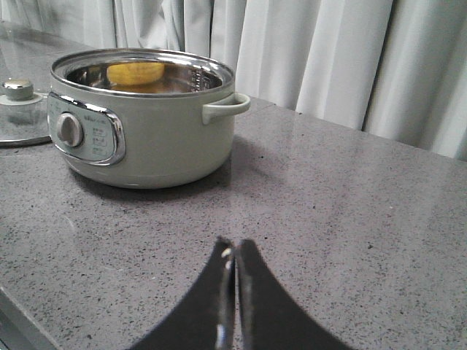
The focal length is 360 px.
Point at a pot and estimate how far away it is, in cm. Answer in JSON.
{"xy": [140, 118], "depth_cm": 38.8}
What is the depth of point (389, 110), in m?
0.681
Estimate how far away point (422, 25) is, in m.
0.599
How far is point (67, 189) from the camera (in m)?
0.451
